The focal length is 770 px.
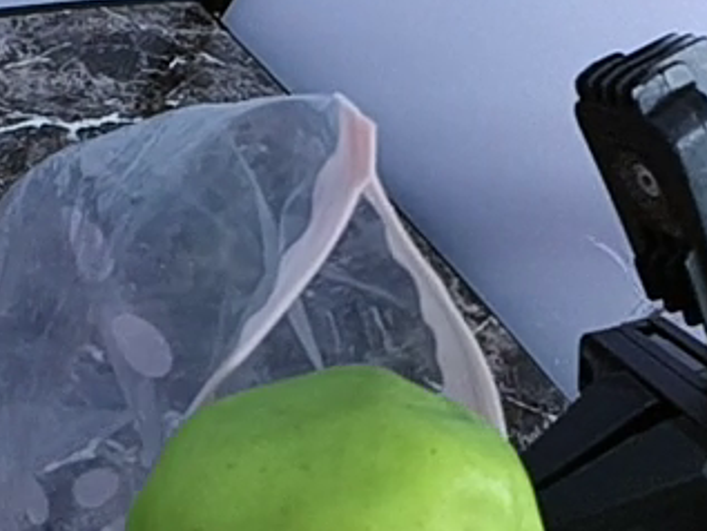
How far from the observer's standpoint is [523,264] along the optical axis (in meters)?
0.80

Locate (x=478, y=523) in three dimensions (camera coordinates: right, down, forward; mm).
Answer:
(16, 33, 95)

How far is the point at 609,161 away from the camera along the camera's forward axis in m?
0.14

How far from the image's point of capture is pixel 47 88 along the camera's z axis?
576mm

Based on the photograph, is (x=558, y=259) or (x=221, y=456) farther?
(x=558, y=259)

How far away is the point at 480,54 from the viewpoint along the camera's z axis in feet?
2.48

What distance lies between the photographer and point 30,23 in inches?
24.31

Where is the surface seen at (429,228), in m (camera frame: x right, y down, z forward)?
(0.083, -0.041, 0.840)

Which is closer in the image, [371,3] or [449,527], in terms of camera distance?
[449,527]

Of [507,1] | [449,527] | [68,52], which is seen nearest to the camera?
[449,527]

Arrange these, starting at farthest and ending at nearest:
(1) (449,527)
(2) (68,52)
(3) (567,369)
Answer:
1. (3) (567,369)
2. (2) (68,52)
3. (1) (449,527)

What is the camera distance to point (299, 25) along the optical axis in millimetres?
856

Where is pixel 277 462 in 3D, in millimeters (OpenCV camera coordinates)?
(-10, 26, 98)

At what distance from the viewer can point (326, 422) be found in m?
0.10

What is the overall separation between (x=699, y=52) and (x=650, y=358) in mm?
84

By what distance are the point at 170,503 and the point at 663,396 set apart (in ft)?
0.38

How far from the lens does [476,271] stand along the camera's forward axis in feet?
2.71

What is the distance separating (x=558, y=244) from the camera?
30.23 inches

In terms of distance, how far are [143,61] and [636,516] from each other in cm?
63.8

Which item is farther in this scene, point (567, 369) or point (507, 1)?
point (567, 369)

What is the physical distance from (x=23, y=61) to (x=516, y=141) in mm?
474

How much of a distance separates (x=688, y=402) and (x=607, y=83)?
75mm

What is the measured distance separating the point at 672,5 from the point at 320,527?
68.4 cm
